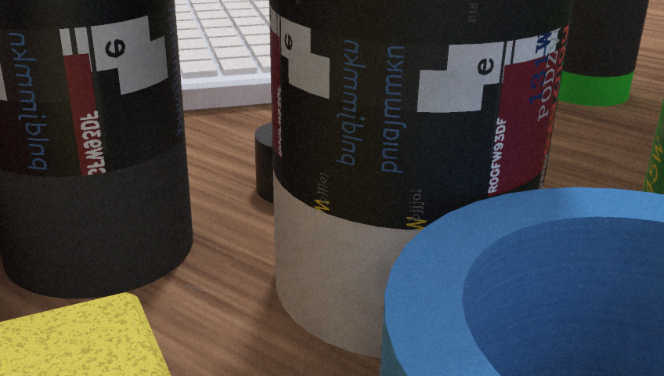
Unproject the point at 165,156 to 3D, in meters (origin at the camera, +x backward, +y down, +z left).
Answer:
(-0.218, -0.009, 0.048)

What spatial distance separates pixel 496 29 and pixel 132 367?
0.104 metres

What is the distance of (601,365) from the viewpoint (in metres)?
0.190

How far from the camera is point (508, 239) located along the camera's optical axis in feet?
0.540

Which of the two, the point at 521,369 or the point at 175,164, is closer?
the point at 521,369

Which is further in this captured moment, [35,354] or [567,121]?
[567,121]

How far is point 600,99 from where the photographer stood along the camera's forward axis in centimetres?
36.7

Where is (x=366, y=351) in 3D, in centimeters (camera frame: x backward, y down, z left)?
(-20.0, 4.3, -0.9)

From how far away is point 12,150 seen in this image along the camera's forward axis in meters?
0.201

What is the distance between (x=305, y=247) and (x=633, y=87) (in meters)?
0.266

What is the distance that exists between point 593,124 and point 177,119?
209 millimetres

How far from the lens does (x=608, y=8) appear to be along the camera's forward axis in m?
0.347

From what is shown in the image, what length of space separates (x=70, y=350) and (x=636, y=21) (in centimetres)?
29.9

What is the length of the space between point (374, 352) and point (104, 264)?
8.2 cm

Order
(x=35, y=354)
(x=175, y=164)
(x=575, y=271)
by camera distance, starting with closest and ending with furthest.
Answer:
(x=35, y=354) → (x=575, y=271) → (x=175, y=164)

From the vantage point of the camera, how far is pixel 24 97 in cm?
19.2

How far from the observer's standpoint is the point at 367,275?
0.189 meters

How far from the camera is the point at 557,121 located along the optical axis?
1.151ft

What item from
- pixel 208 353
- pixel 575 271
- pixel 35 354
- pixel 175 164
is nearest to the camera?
pixel 35 354

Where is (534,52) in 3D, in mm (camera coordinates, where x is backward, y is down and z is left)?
(-169, -30, -45)

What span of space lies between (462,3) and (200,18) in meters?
0.306

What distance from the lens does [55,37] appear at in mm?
186

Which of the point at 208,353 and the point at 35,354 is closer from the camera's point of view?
the point at 35,354
